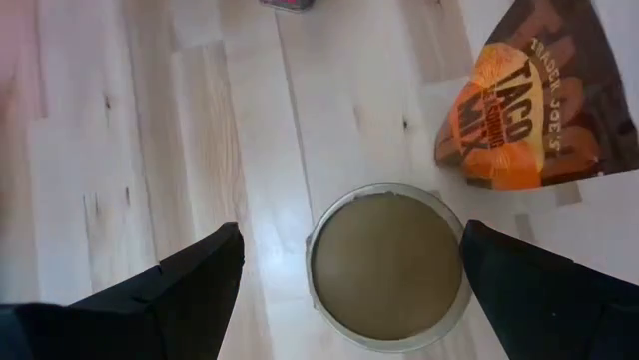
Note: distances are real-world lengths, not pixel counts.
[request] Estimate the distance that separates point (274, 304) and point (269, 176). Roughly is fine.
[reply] Estimated: 4 inches.
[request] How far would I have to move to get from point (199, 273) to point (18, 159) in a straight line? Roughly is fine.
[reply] roughly 12 inches
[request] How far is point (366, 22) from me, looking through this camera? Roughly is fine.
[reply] That's 9 inches.
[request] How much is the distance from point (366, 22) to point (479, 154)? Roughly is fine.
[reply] Just about 5 inches.
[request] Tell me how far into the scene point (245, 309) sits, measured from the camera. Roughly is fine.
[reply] About 9 inches.
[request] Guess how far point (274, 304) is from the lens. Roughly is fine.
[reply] Roughly 9 inches from the viewpoint.
